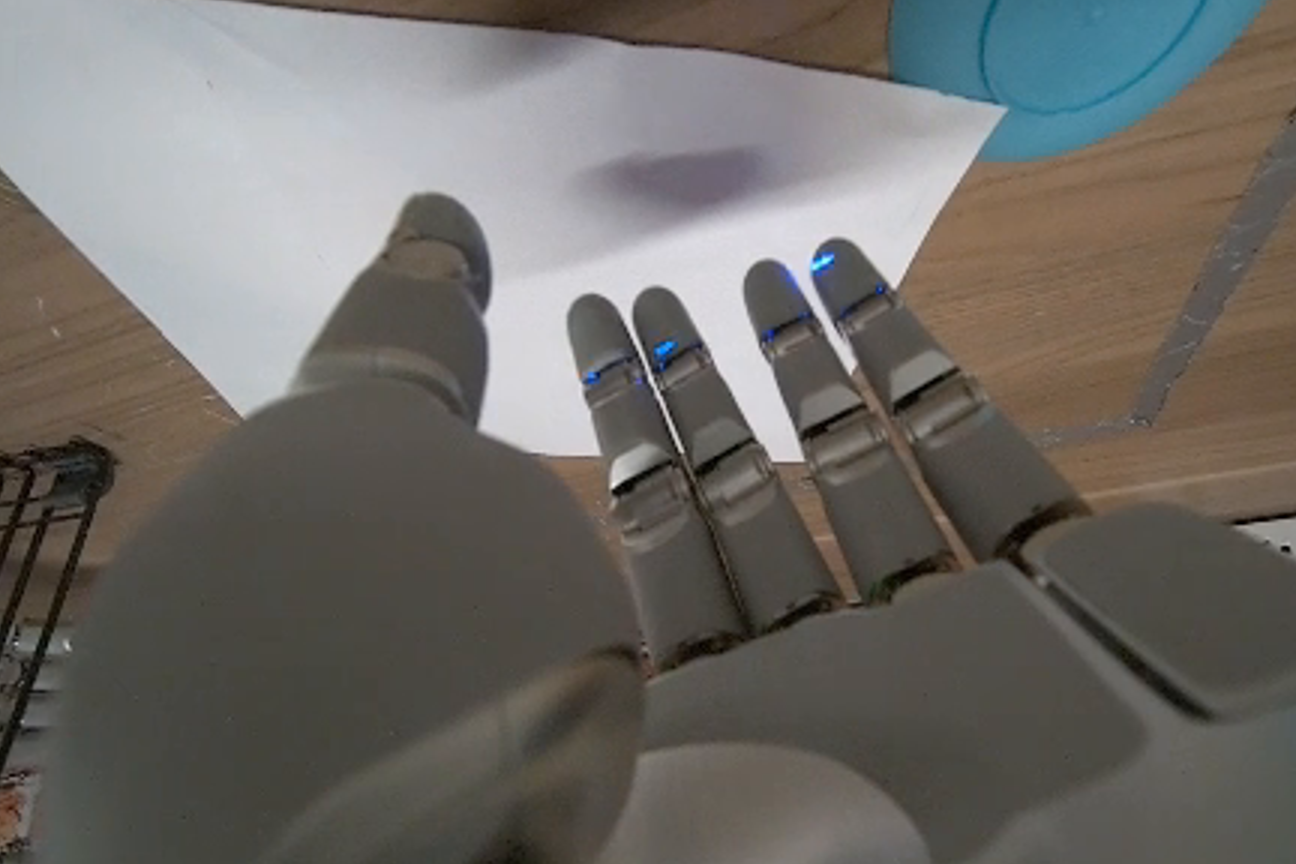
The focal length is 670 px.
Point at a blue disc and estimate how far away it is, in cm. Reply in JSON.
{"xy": [1096, 7], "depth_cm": 16.9}
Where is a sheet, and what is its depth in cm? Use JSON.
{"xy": [199, 154], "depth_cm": 19.3}
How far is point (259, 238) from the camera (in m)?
0.22
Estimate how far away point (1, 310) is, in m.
0.24
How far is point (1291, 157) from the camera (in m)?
0.22
